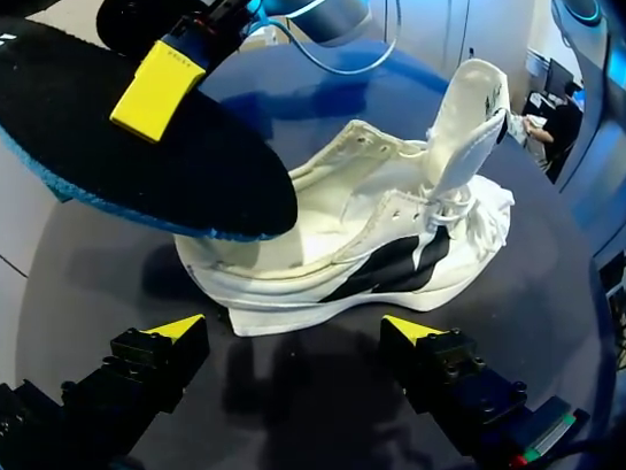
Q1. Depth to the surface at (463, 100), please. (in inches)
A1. 4.2 inches

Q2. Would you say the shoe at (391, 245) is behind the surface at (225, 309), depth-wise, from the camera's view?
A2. Nope

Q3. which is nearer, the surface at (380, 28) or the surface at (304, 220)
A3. The surface at (304, 220)

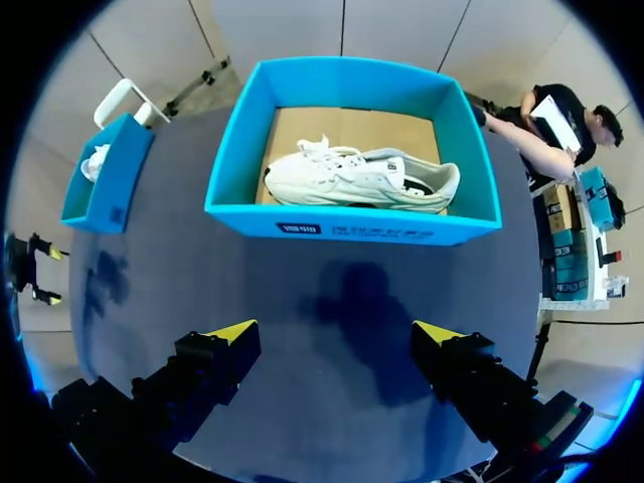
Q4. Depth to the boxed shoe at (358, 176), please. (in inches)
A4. 9.8 inches

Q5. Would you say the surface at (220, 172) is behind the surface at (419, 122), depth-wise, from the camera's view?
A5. Nope

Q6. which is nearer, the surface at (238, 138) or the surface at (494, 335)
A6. The surface at (238, 138)

